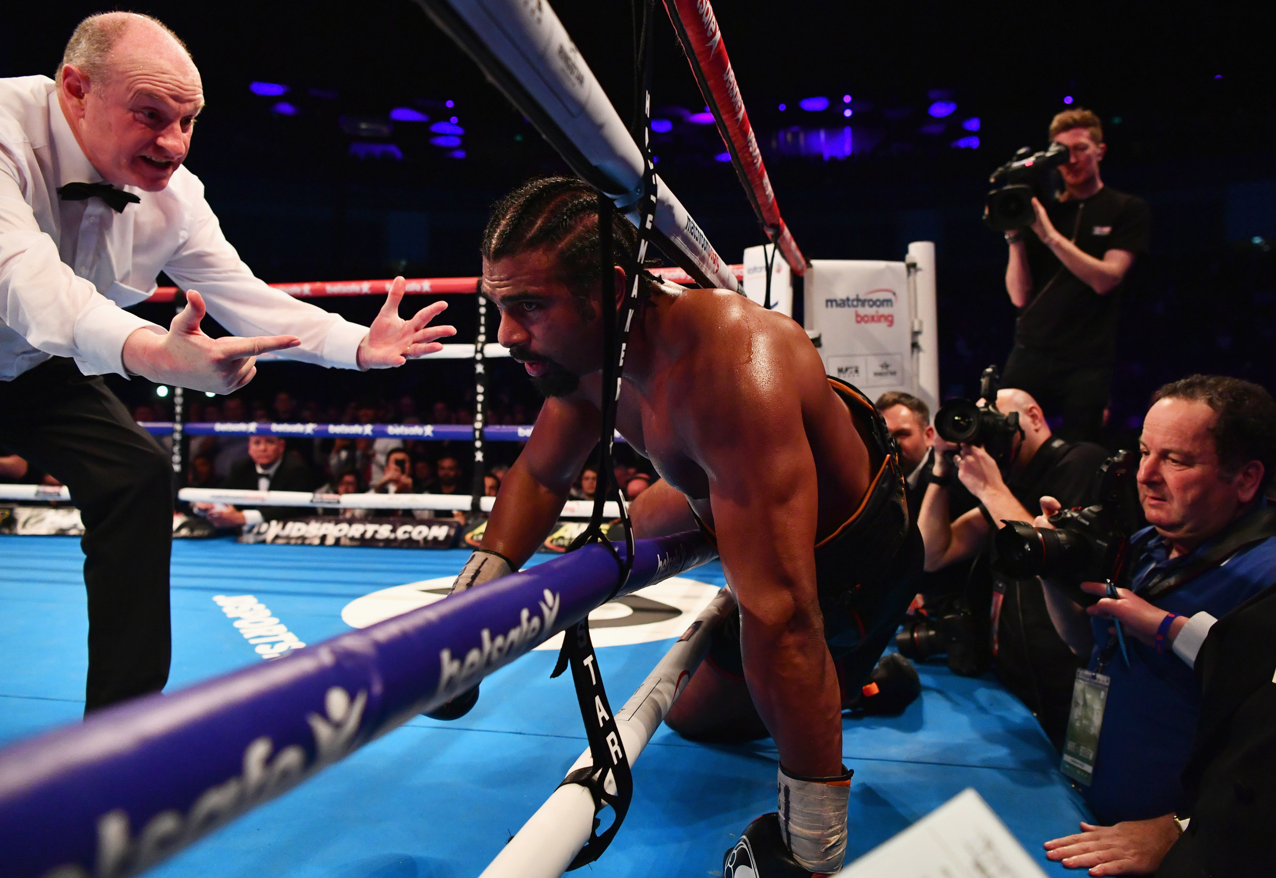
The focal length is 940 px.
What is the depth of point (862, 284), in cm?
306.6
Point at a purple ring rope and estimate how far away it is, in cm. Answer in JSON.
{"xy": [347, 429], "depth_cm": 363.7}
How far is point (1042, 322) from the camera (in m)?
2.50
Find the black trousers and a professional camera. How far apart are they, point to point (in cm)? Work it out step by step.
Black trousers: at (1063, 389), depth ≈ 247.6 cm
Professional camera: at (1076, 536), depth ≈ 161.5 cm
Difference in the image plane ≈ 47.4 cm
Depth difference = 247.6 - 161.5 = 86.1 cm
Distance = √(difference in the image plane² + depth difference²) = √(47.4² + 86.1²) = 98.3 cm
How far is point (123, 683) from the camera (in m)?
1.56
